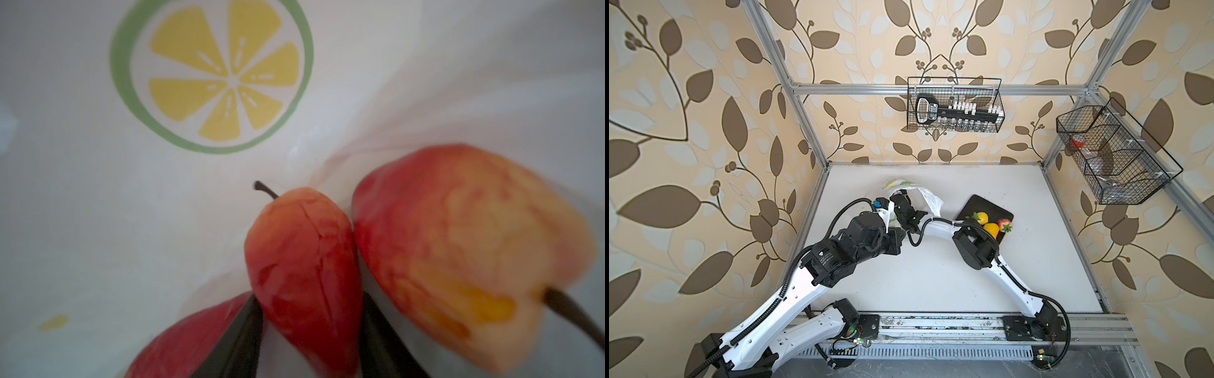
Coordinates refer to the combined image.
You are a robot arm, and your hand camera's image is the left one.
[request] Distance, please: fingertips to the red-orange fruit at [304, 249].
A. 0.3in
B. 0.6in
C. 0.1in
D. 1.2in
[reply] D
